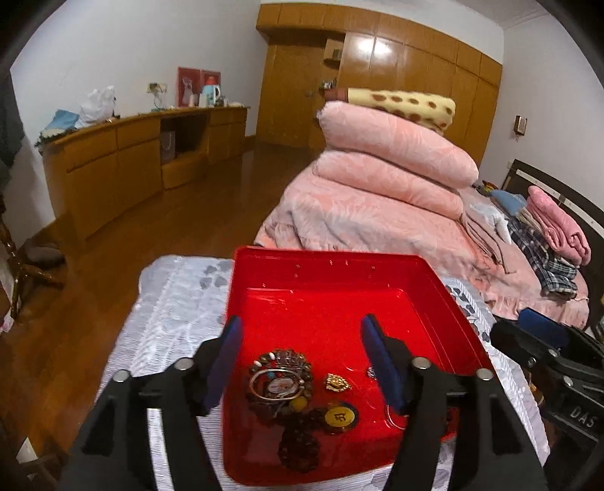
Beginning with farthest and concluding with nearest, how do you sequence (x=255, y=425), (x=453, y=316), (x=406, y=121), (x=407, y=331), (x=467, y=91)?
(x=467, y=91) > (x=406, y=121) > (x=407, y=331) > (x=453, y=316) > (x=255, y=425)

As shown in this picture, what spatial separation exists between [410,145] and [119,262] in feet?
4.568

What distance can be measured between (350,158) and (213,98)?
172.0 cm

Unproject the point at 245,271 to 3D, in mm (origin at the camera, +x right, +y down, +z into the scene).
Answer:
(-66, 17, 265)

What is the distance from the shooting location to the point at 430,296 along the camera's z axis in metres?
0.275

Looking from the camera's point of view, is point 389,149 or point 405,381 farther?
point 389,149

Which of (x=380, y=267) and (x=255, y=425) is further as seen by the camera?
(x=380, y=267)

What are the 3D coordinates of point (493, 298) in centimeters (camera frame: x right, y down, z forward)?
(73.2, 15.8, 65.7)

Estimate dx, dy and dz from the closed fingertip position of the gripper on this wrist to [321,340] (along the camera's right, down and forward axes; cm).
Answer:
(2.2, 5.9, 12.0)

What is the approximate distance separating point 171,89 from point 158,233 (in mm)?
1538

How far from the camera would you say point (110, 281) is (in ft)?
2.660

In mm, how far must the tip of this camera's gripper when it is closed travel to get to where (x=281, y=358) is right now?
96

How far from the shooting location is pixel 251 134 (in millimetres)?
3377

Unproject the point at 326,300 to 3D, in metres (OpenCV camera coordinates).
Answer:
(0.032, 0.057, 0.299)

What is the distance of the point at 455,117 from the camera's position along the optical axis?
7.231ft

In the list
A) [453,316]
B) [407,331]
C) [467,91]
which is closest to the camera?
[453,316]

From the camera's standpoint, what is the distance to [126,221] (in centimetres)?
115.5

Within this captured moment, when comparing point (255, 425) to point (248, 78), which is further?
point (248, 78)

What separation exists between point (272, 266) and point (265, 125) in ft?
12.680

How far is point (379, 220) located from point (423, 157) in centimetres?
30.8

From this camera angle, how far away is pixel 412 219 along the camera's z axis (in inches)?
28.70

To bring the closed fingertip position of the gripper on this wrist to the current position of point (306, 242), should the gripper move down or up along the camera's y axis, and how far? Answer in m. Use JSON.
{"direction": "up", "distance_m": 0.080}

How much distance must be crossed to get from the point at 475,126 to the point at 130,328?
3.773 metres

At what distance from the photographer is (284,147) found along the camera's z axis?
11.070ft

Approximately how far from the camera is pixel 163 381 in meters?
0.059

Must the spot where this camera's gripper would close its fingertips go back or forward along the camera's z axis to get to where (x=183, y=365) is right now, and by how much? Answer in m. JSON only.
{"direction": "back", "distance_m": 0.063}

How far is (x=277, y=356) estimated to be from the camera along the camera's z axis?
204mm
